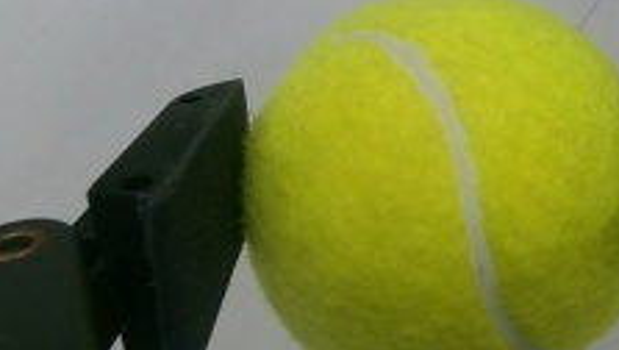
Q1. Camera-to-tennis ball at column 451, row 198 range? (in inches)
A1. 2.4

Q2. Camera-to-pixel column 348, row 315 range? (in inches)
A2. 2.8

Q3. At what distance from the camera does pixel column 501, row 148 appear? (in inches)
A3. 2.4

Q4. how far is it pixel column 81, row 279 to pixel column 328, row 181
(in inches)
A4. 1.1

